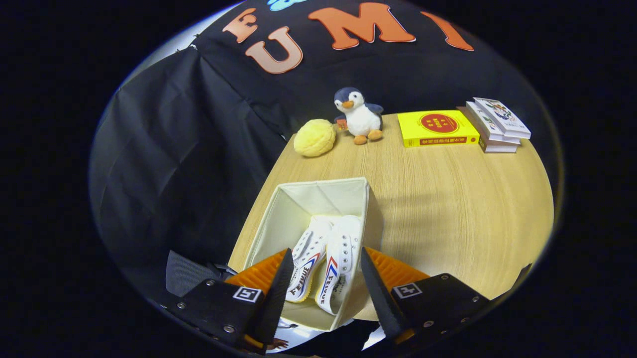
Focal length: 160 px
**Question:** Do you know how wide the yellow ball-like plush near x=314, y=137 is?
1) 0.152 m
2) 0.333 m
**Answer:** 1

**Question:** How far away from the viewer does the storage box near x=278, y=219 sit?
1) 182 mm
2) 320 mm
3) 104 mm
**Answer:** 2

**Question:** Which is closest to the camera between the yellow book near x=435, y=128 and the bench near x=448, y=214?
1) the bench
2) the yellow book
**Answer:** 1

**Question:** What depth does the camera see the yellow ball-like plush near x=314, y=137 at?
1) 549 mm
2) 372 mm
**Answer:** 1

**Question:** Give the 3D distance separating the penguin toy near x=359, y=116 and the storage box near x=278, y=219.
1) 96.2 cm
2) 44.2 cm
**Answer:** 2

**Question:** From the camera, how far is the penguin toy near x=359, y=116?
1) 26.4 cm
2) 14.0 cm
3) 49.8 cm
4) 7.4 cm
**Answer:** 3

